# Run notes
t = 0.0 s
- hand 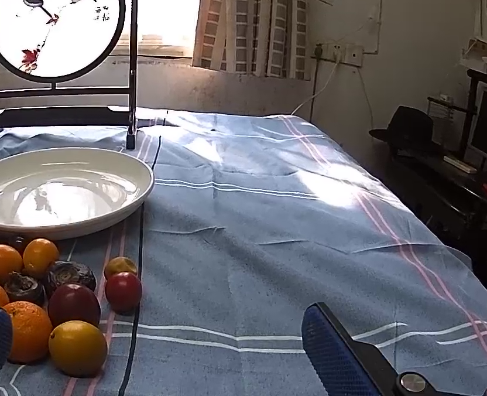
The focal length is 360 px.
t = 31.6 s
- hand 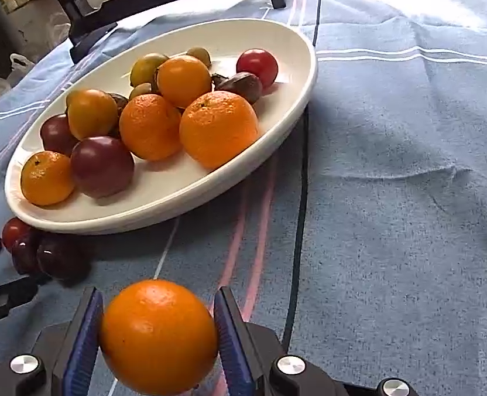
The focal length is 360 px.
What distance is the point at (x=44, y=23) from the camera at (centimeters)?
127.8 cm
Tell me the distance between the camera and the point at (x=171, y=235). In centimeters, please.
19.9 cm
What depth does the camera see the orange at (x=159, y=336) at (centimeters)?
9.6 cm
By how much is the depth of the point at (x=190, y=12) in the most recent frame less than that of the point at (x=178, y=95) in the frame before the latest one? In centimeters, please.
89.2 cm
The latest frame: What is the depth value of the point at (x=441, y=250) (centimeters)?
14.6 cm
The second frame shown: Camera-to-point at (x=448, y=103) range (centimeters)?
21.0 cm
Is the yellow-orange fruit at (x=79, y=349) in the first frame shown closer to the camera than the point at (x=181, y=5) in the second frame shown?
Yes
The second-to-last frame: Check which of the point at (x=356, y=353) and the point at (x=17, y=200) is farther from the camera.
The point at (x=17, y=200)
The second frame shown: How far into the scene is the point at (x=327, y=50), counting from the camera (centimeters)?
30.3 cm
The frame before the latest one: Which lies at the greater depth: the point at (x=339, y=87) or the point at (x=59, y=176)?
The point at (x=339, y=87)
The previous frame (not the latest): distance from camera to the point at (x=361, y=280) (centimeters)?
34.7 cm
